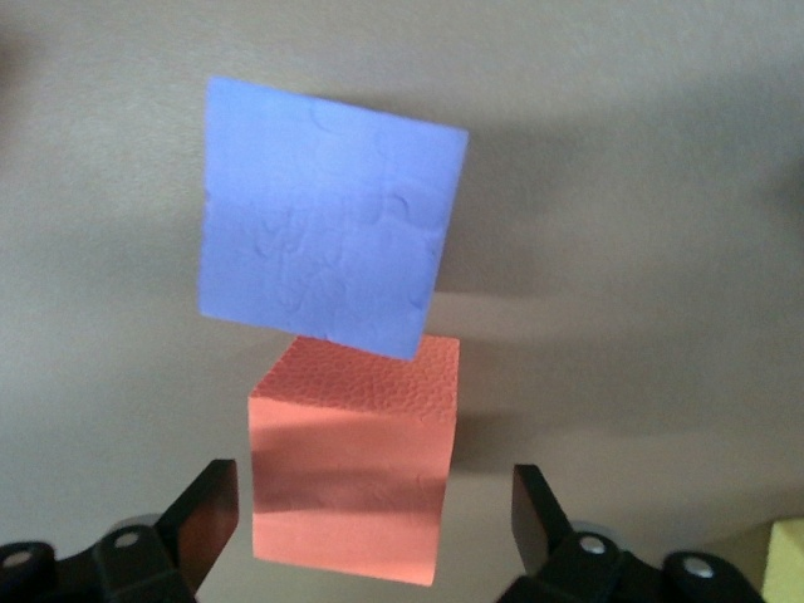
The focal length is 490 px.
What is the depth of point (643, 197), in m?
0.16
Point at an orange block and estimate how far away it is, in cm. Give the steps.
Location: (353, 426)
Opposite edges: (252, 441), (449, 462)
Span in the image = sqrt((449 - 252)**2 + (462 - 441)**2) = 198 px
Real span ~ 5.7 cm
Distance from the camera = focal length * real span / span in the image = 490 * 5.7 / 198 = 14.1 cm
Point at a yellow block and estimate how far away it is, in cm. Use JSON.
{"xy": [780, 549], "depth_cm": 19.2}
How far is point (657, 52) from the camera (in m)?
0.14
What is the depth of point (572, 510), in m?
0.21
